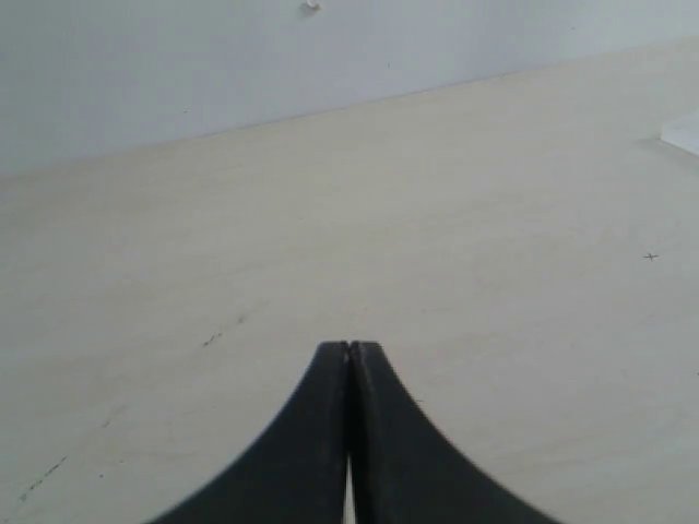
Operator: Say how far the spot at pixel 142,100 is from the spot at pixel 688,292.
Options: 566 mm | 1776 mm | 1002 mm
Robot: 566 mm
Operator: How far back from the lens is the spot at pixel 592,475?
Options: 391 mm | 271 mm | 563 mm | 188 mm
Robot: 271 mm
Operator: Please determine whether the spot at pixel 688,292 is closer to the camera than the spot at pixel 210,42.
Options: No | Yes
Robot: Yes
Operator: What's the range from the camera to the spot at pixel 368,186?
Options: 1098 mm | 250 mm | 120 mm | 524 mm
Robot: 524 mm
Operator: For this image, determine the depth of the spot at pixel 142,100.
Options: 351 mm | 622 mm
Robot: 622 mm
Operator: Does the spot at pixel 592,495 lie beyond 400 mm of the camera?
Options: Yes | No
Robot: No
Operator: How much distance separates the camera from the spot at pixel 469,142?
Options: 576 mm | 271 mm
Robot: 576 mm
